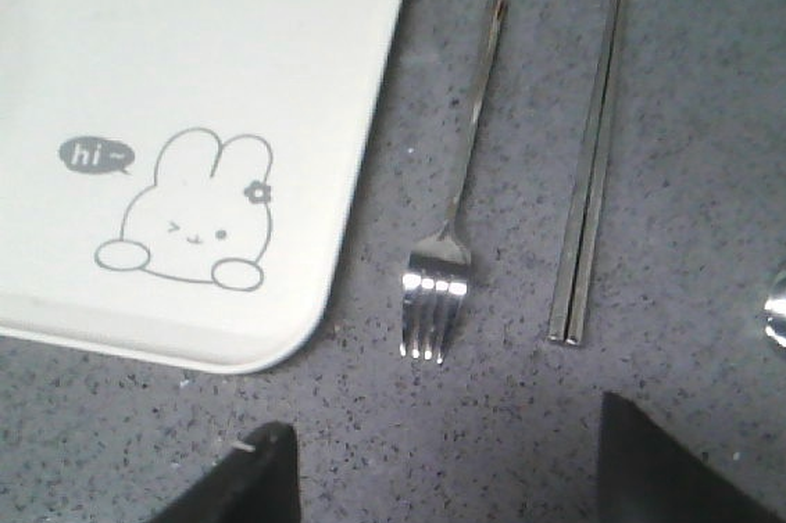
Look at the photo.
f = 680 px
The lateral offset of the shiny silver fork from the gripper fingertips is 0.006 meters to the left.
